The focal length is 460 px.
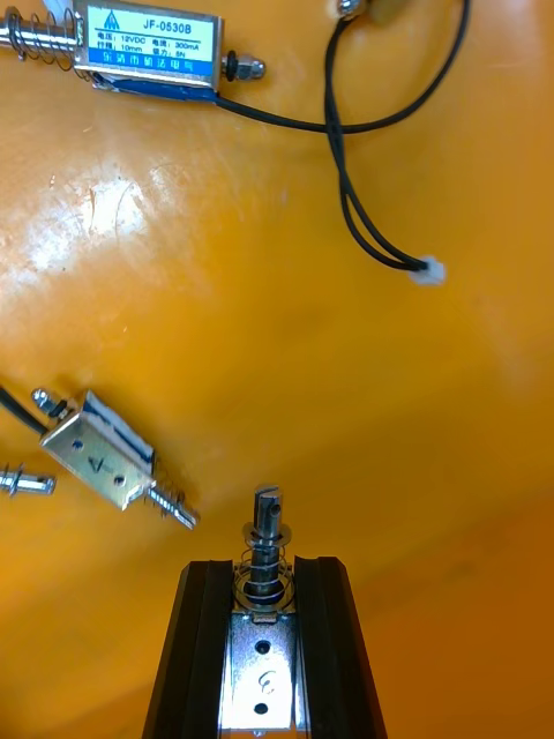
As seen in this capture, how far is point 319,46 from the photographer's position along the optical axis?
0.11 meters

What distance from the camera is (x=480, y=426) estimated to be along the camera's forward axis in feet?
0.48

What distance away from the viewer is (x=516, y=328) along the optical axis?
137 millimetres

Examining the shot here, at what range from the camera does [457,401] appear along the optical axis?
14.2 centimetres

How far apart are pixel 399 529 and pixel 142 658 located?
0.10 metres

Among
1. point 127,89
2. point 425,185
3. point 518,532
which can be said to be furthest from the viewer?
point 518,532

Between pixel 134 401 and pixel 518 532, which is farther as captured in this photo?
pixel 518 532

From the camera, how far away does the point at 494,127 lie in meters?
0.12

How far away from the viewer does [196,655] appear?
0.08m

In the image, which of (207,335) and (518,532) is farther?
(518,532)

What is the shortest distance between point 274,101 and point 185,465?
0.10 metres

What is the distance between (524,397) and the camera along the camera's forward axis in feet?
0.47

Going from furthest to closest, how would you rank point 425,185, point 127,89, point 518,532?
1. point 518,532
2. point 425,185
3. point 127,89

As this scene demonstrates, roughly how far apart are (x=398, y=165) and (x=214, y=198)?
49mm

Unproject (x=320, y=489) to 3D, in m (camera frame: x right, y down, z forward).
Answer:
(0.018, 0.042, 0.147)

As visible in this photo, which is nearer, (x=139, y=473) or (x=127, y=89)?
(x=127, y=89)

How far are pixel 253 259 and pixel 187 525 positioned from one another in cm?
8.3

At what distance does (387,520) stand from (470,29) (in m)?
0.14

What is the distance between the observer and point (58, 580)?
148 mm

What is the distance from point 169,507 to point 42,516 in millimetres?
41

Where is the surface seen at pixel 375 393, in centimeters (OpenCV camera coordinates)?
(3.4, 1.1, 13.9)

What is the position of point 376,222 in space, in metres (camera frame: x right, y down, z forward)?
(0.030, -0.037, 0.122)

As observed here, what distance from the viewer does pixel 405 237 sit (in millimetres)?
125
